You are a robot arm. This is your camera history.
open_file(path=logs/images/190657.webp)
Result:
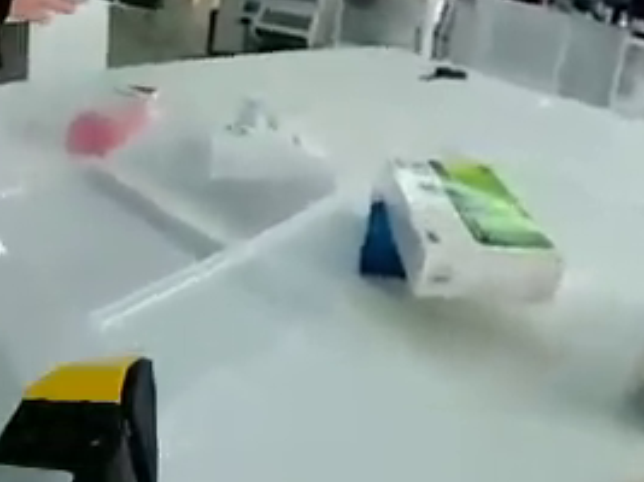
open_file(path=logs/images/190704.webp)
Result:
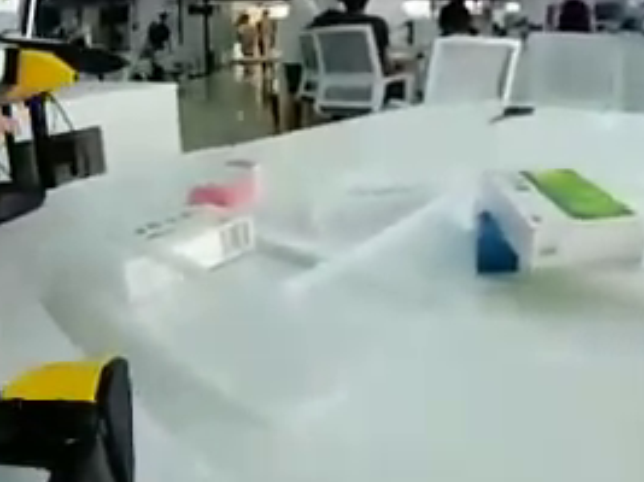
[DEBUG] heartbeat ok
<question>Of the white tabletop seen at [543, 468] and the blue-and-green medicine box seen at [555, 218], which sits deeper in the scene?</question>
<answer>The blue-and-green medicine box is the farther one.</answer>
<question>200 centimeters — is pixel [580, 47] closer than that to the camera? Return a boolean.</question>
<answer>true</answer>
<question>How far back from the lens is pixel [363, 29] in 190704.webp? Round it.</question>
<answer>Around 284 centimeters.</answer>
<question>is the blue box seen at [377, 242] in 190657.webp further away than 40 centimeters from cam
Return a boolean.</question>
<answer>false</answer>
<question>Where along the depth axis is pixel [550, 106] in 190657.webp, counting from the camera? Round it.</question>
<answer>It's about 86 centimeters away.</answer>
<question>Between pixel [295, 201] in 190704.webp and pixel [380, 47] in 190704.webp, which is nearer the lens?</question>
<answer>Pretty sure it's pixel [295, 201] in 190704.webp.</answer>
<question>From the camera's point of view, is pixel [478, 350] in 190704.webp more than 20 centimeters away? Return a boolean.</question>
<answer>true</answer>
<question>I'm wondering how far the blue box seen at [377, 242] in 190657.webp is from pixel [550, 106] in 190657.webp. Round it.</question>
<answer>72 centimeters</answer>
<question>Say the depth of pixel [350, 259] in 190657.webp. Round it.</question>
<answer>The depth is 33 centimeters.</answer>
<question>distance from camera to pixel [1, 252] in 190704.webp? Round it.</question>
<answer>It's 42 centimeters away.</answer>
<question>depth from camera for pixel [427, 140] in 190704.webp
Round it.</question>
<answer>79 centimeters from the camera.</answer>
